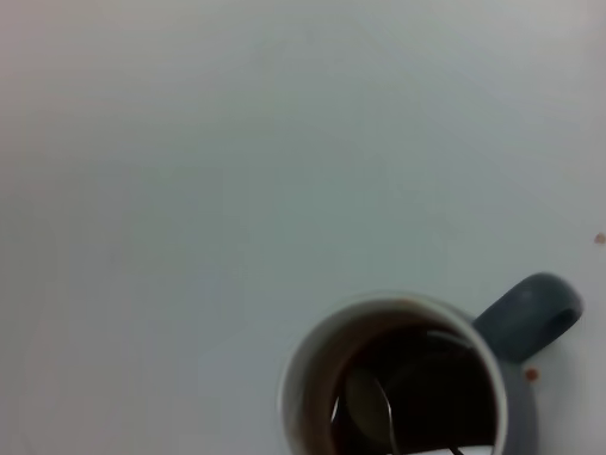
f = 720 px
Query: Is the surface at (550, 201) less than 30 in out from the lens?
Result: yes
Query: How much distance separates the camera from the spoon at (375, 418)? [inches] Just the number.
Result: 12.8
Query: Which one is closer to the lens, the surface at (332, 80) or the cup at (408, 406), in this image?
Result: cup at (408, 406)
Query: How far back from the lens is the surface at (131, 337)? [inches] Just the number.
Result: 15.3
Query: What's the distance to the surface at (599, 454) from the camera position? [inches] Just the number.
Result: 11.9
